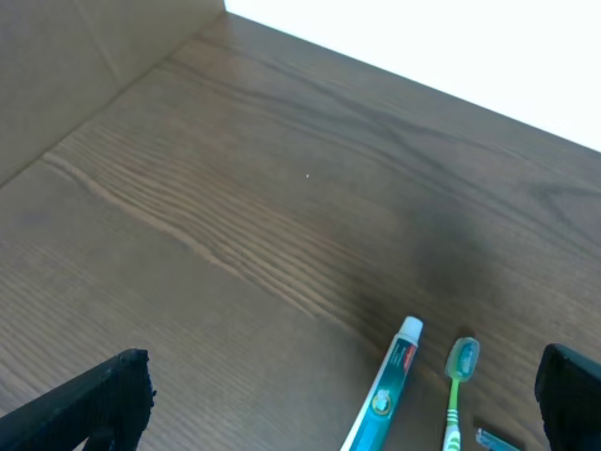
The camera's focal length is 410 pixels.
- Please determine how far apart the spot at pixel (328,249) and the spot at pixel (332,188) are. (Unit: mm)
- 77 mm
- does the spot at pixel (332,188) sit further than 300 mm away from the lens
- yes
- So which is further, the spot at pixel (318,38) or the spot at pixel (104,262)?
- the spot at pixel (318,38)
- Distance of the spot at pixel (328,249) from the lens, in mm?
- 411 mm
